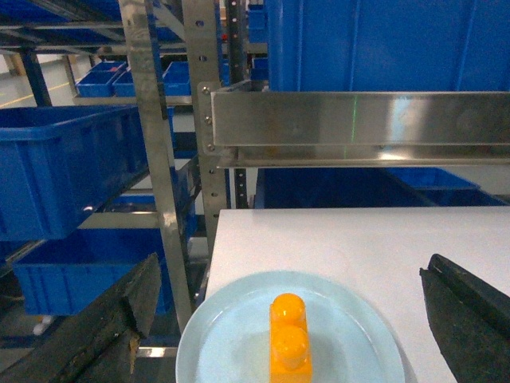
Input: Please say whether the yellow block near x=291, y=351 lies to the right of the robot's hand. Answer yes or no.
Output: yes
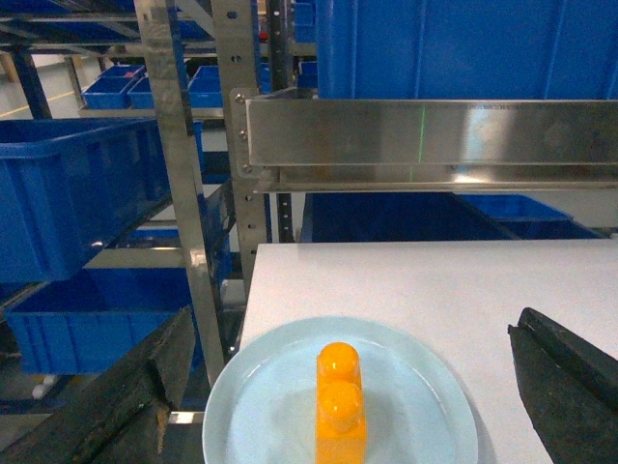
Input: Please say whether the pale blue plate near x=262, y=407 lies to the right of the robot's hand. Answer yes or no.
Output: no
